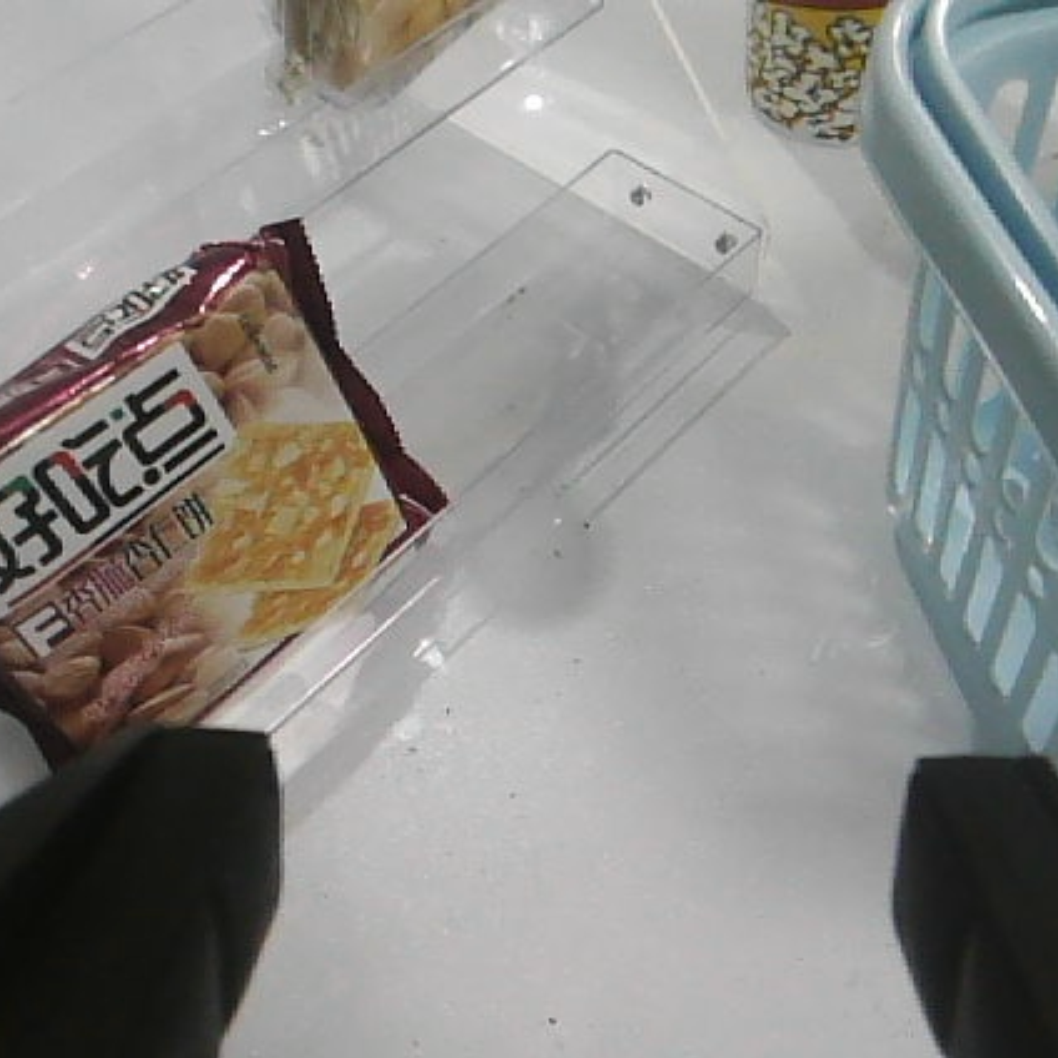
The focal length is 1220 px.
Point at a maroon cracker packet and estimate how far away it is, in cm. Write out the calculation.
Location: (113, 535)
Opposite edges: (40, 357), (259, 667)
Size in pixels = √((259 - 40)² + (667 - 357)²) = 380 px
True size ≈ 11.1 cm
Distance from the camera = focal length · true size / size in pixels = 1220 · 11.1 / 380 = 35.6 cm
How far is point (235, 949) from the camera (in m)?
0.100
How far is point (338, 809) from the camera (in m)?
0.382
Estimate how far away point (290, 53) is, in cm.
41.0
